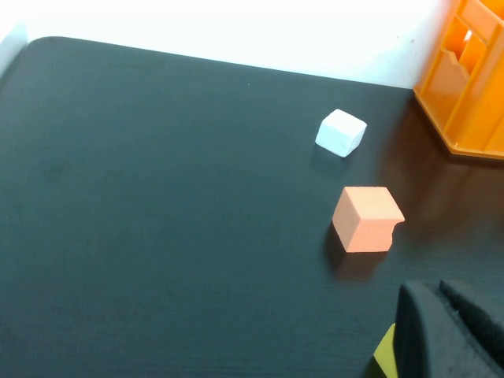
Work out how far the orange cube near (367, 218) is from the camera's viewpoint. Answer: 35.5 centimetres.
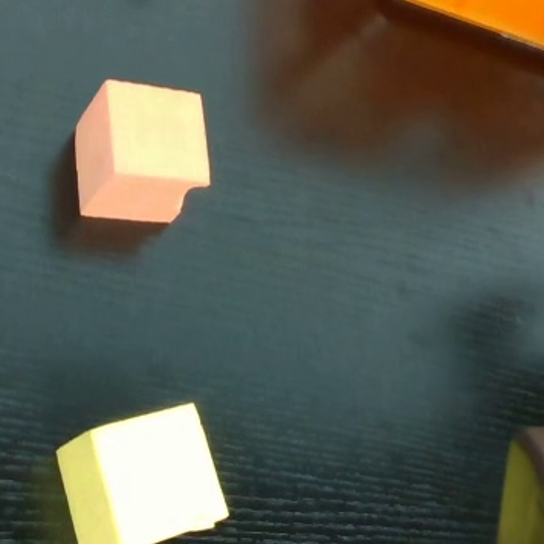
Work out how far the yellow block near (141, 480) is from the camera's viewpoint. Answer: 28.2 centimetres.
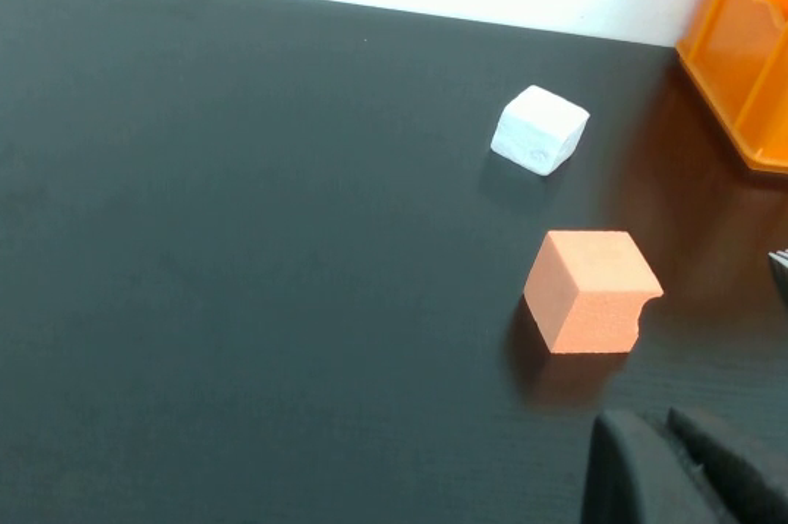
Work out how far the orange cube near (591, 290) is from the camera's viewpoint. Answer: 35.4 centimetres.
